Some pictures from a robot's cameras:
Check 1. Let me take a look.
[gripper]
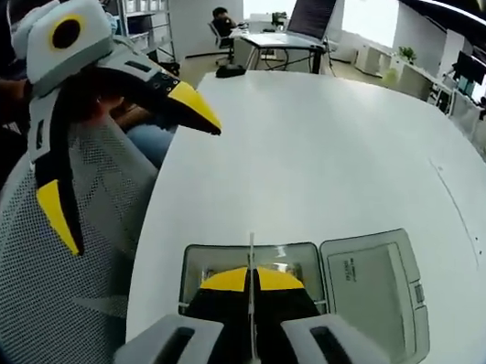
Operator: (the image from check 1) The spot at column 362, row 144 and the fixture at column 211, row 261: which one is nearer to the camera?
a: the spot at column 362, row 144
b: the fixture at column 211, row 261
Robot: b
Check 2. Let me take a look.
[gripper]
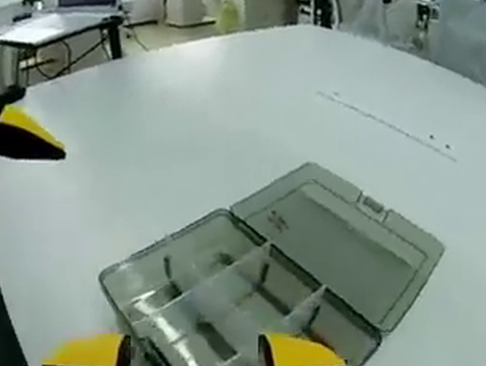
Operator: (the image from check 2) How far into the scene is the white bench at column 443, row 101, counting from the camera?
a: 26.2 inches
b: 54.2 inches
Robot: a
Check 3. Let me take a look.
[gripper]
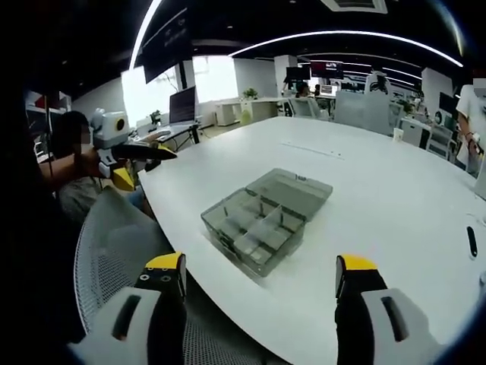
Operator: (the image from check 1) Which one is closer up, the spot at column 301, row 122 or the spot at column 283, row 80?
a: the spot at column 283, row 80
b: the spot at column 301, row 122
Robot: b
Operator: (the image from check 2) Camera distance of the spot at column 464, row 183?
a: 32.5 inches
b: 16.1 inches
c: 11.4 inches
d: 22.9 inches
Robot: b
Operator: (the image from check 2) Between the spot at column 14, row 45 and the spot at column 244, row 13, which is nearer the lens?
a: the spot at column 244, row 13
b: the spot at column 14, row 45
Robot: b
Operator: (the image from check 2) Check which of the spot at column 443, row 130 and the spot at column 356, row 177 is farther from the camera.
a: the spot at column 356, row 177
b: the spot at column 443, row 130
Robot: b
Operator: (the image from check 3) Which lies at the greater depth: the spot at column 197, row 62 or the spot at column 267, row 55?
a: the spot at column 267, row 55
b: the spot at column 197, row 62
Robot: a
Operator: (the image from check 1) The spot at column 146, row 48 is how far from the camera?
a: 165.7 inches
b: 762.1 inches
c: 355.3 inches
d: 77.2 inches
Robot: d
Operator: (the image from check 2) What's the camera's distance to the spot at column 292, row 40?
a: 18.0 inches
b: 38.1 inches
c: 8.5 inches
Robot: b
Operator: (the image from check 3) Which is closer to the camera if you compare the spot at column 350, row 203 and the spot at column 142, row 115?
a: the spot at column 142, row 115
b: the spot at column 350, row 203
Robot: b
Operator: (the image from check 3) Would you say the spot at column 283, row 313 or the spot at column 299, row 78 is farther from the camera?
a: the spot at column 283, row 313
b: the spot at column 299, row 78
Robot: b
